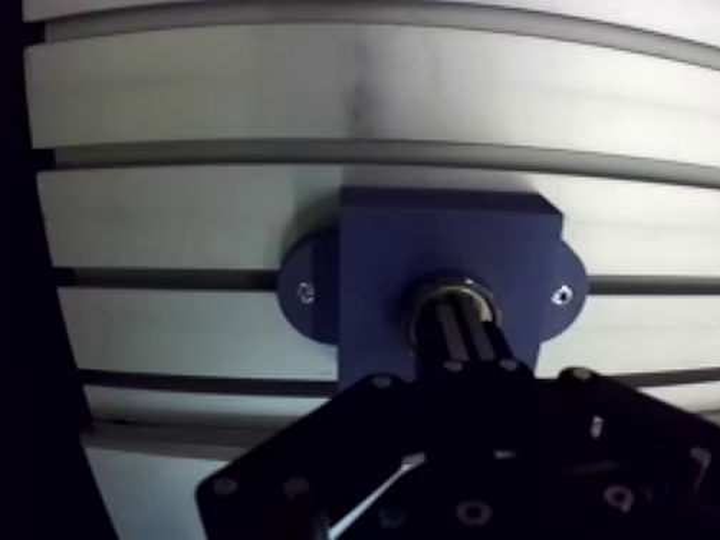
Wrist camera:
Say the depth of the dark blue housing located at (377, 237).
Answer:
About 177 mm from the camera.
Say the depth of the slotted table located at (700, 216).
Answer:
About 201 mm from the camera.
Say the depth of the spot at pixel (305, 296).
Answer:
About 201 mm from the camera.
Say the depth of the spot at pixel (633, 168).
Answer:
About 199 mm from the camera.
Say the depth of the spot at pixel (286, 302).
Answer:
About 202 mm from the camera.
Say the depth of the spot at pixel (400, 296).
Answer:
About 185 mm from the camera.
